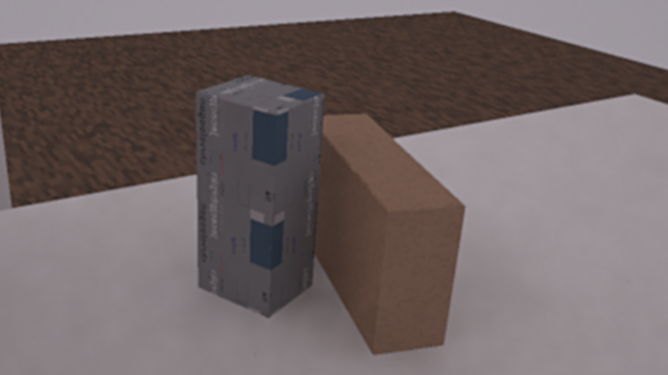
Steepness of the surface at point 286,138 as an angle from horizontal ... 90°
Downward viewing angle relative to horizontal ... 24°
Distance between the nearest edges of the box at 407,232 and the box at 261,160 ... 0.011m
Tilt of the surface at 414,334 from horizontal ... 90°
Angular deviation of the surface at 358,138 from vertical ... 90°
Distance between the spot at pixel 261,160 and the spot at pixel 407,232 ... 0.076m
